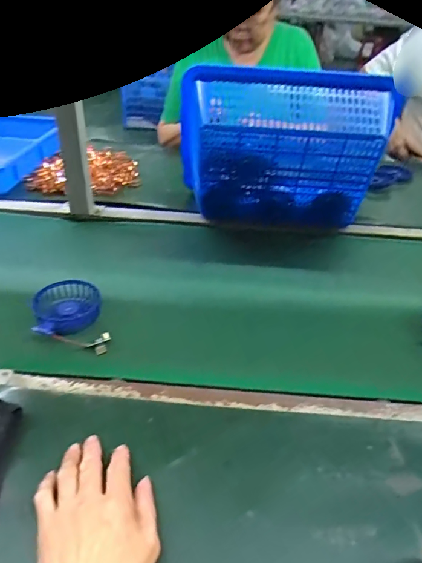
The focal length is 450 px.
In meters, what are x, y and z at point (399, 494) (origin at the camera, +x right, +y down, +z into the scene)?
(0.184, 0.207, 0.435)

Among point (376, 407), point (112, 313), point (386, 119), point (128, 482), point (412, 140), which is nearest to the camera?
point (128, 482)

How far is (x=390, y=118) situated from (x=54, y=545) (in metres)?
0.735

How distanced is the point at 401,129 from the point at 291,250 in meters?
0.651

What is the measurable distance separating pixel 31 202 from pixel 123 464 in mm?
644

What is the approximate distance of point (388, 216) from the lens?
1461 mm

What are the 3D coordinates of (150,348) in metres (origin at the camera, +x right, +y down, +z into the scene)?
(-0.105, 0.117, 0.774)

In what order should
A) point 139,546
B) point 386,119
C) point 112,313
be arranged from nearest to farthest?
point 139,546 → point 386,119 → point 112,313

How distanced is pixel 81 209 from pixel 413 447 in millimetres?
669

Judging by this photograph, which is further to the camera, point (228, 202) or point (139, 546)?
point (228, 202)

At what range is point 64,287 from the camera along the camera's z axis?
621 mm

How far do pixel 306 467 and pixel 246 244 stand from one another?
19.79 inches

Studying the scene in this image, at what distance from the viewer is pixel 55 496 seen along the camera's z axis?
0.383m

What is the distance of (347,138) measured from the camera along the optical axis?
697mm

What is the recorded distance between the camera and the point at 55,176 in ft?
3.038

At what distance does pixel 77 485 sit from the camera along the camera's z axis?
390 millimetres

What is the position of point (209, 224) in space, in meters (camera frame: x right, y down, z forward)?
(-0.003, -0.108, 0.843)

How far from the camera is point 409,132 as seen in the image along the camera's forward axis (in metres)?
1.266

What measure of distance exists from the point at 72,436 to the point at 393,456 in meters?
0.333

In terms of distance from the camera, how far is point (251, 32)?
1067mm

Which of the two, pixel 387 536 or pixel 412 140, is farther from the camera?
pixel 412 140

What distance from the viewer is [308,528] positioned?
398mm

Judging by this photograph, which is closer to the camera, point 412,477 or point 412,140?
point 412,477
